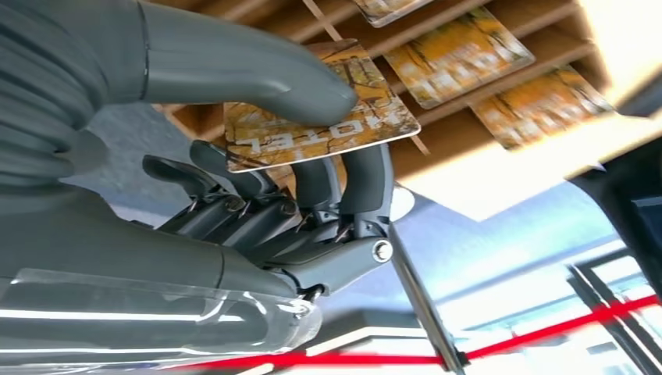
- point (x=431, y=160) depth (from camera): 9 inches
